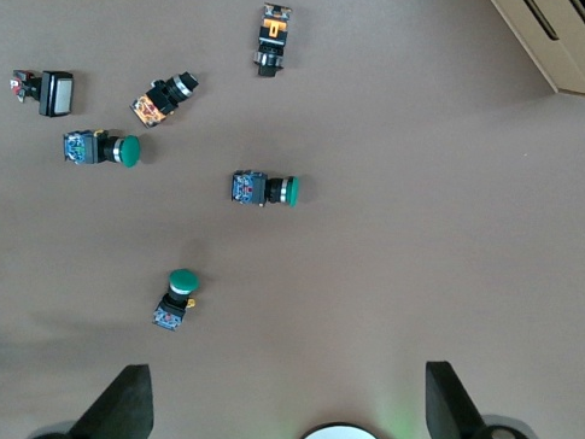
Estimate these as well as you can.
How far into the scene is pixel (349, 269), counting from the camera? Tell me briefly.
Close to 24.6 inches.
Estimate the real-world distance between pixel (133, 46) and pixel (42, 241). Tell me briefly.
About 11.1 inches apart.
Give me the depth of pixel (181, 4). Answer in a sentence.
It's about 20.4 inches away.
